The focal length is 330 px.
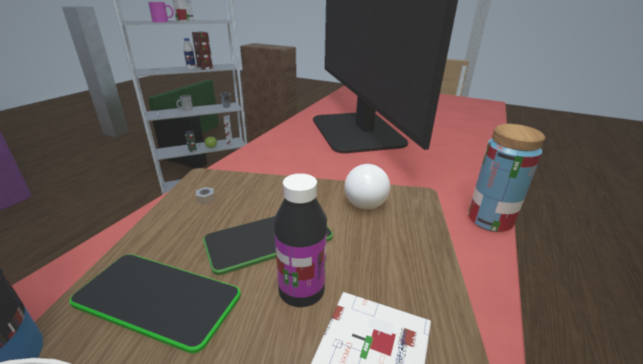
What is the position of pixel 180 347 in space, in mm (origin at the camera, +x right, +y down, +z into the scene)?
(-126, 148, 298)

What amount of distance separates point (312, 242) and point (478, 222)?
0.904ft

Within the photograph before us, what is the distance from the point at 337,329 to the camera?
9.38 inches

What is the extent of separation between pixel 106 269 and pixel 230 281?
141 millimetres

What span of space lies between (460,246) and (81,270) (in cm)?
46.1

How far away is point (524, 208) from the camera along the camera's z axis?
7.138 ft

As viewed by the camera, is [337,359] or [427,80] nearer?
[337,359]

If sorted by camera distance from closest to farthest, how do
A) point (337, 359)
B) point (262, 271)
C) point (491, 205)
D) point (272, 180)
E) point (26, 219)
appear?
point (337, 359) < point (262, 271) < point (491, 205) < point (272, 180) < point (26, 219)

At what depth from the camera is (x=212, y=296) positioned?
0.34 metres

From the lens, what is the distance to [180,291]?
349 millimetres

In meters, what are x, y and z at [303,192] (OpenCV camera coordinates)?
(-0.015, 0.009, 0.288)

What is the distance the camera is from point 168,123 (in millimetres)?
2467

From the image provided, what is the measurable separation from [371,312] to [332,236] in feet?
0.62

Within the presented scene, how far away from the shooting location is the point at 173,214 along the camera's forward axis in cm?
48.2

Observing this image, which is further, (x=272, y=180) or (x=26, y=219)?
(x=26, y=219)

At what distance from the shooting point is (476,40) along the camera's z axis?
93.29 inches

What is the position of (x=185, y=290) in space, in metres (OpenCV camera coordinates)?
(-0.143, 0.114, 0.351)

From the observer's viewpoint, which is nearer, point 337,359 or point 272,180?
point 337,359

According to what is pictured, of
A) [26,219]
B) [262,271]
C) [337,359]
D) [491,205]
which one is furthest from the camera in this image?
[26,219]

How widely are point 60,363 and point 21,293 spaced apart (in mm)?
191

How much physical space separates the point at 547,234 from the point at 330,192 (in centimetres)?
193.2

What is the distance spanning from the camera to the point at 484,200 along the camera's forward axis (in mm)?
444

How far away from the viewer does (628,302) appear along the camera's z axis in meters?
1.52
